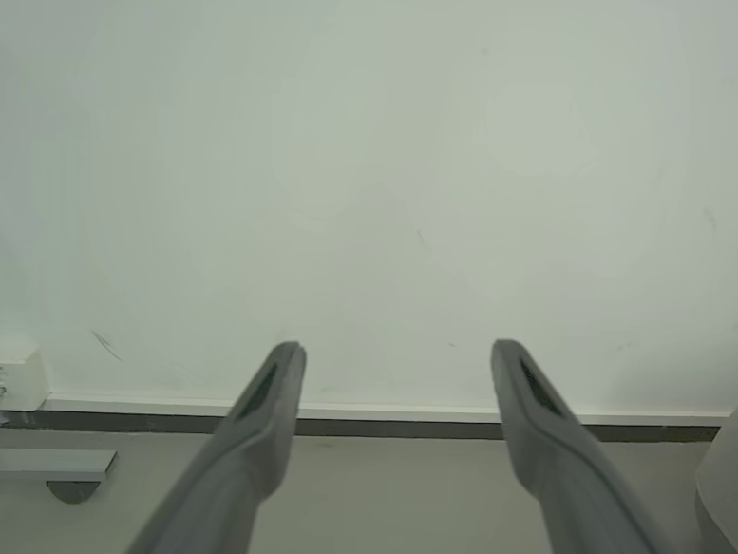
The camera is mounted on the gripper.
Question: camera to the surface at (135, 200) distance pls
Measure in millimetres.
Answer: 635

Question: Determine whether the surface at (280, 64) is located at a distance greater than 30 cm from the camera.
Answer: Yes.

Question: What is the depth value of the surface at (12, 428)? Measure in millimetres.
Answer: 749

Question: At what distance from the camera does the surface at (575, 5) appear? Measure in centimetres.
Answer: 55.6

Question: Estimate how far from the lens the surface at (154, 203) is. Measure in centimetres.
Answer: 63.7

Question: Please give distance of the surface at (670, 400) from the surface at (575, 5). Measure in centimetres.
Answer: 67.6

